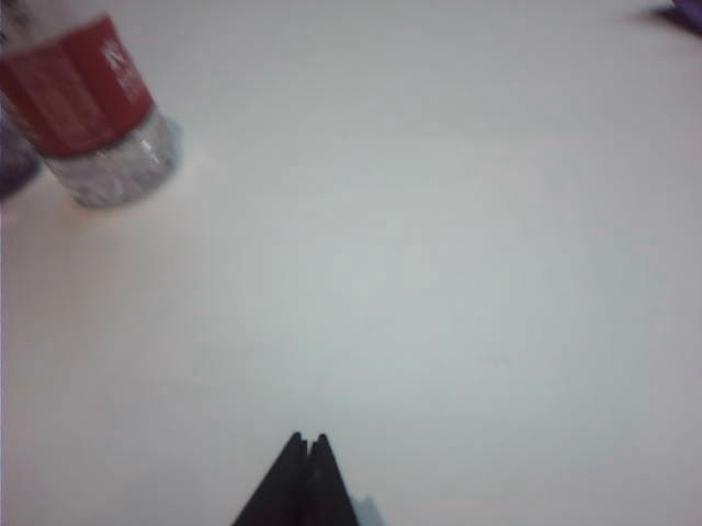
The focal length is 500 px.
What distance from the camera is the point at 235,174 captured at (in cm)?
27.0

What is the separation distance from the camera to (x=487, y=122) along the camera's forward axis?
26.3 cm

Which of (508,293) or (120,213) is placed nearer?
(508,293)

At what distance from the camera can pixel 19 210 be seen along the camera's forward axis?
11.12 inches

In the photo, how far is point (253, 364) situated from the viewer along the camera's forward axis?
18.8 centimetres

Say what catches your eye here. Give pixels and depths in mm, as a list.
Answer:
- bottle (97, 115): 236 mm

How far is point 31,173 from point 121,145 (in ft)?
0.318

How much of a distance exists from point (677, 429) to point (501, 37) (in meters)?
0.257

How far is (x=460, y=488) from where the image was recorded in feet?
0.486

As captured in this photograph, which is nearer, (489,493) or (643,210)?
(489,493)

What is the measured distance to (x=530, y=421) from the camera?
0.516 feet

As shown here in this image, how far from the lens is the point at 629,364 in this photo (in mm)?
164

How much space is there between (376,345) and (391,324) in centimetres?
1.0

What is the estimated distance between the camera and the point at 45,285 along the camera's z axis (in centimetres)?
23.8

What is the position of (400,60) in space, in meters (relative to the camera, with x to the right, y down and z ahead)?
(0.028, -0.129, 0.321)

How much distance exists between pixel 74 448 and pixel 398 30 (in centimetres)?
31.4

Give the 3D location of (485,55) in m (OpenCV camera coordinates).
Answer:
(0.079, -0.127, 0.307)
